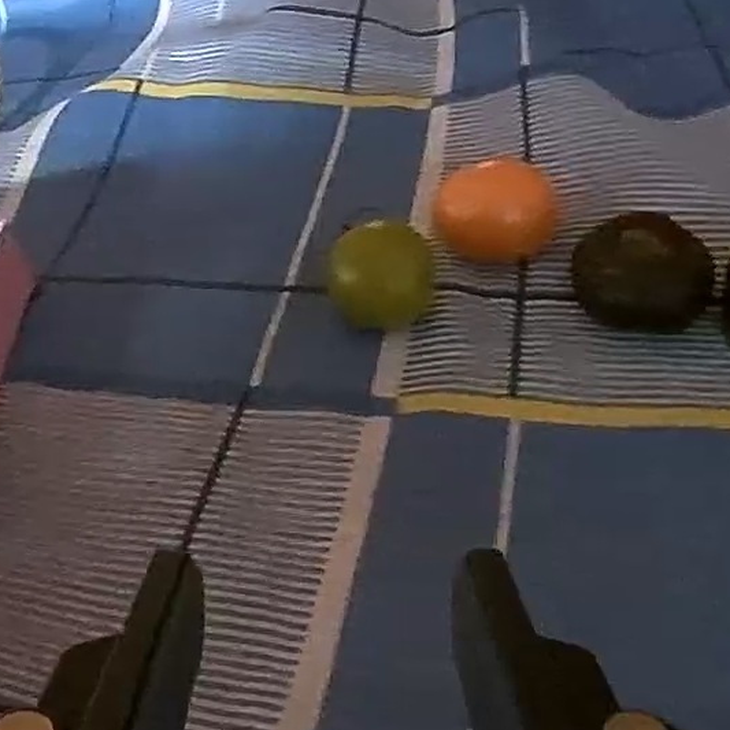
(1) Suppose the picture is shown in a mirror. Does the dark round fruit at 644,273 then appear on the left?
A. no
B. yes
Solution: B.
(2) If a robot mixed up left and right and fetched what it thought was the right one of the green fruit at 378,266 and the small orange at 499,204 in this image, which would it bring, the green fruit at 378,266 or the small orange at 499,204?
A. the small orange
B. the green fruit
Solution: B.
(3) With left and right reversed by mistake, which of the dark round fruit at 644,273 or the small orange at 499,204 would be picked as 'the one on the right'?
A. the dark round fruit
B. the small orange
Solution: B.
